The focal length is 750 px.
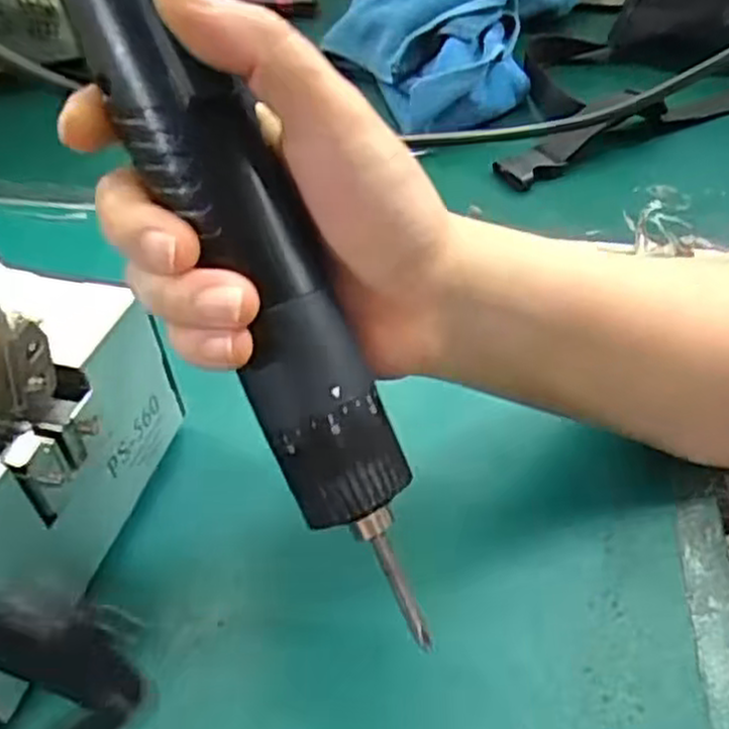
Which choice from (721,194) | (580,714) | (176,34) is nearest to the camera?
(176,34)

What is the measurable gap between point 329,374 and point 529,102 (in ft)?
1.24

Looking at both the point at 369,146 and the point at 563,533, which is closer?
the point at 369,146

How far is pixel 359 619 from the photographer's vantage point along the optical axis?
27.5 cm

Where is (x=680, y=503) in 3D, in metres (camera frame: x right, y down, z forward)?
(0.129, 0.056, 0.298)

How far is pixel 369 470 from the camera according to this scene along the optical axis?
0.21 metres

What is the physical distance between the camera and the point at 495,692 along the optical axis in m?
0.26

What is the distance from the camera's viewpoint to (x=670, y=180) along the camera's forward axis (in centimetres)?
45.2

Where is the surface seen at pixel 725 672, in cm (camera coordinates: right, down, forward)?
(12.4, 10.5, 25.3)

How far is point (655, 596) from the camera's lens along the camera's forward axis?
274 mm

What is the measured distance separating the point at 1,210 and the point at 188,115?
0.31 meters

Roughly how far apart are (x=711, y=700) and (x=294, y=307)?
0.19 metres

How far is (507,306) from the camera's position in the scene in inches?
9.44

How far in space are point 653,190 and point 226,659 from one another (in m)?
0.35

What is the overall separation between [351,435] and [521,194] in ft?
0.93

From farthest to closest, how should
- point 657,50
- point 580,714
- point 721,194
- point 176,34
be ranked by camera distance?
point 657,50, point 721,194, point 580,714, point 176,34

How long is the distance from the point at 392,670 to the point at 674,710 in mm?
95

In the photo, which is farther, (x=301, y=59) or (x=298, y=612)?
(x=298, y=612)

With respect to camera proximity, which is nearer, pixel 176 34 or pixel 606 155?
pixel 176 34

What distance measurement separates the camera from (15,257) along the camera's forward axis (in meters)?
0.48

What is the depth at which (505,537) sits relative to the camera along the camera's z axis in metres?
0.30

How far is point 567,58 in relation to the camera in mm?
569

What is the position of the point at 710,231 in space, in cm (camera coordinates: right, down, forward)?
(20.6, -7.9, 41.8)
